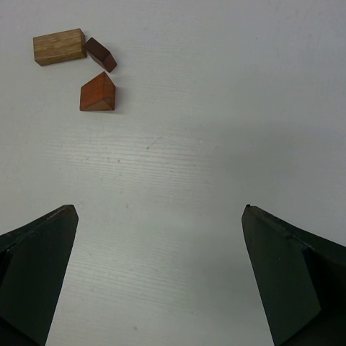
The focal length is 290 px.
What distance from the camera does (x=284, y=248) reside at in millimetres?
99

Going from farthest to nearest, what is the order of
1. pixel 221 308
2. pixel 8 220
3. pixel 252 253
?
pixel 8 220, pixel 221 308, pixel 252 253

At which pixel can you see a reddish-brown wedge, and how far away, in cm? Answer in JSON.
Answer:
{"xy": [98, 93], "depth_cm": 29.1}

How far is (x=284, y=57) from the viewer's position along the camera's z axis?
0.31m

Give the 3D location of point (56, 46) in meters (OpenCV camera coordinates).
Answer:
(-0.134, -0.146, 0.317)

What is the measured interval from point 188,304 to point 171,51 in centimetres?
27.8

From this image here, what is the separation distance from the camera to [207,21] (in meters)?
0.32

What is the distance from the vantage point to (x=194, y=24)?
1.062 ft

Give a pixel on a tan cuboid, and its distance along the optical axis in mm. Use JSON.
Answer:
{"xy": [59, 47], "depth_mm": 316}

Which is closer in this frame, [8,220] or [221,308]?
[221,308]

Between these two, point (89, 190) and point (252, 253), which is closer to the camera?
point (252, 253)

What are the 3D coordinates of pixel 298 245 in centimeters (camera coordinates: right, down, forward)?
(3.9, 2.3, 9.0)

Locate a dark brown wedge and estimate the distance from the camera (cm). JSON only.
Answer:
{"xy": [101, 54], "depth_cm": 29.7}

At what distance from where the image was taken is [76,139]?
0.32 metres

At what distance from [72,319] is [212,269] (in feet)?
0.53

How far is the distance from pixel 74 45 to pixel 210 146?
193mm

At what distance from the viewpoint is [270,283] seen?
4.42 inches

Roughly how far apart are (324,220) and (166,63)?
238 mm

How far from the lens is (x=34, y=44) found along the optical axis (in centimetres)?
31.9

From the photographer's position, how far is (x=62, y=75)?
12.95 inches
